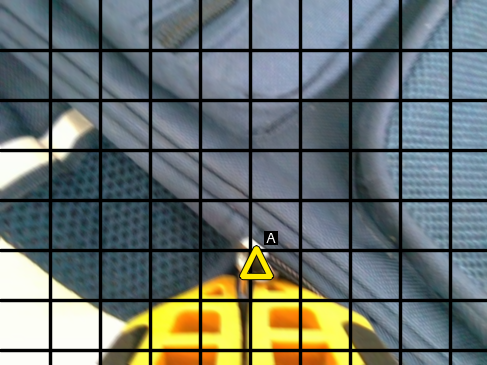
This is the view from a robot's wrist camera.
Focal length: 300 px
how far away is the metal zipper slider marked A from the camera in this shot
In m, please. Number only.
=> 0.083
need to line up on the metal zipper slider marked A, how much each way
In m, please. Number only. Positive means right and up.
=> 0.004, 0.015
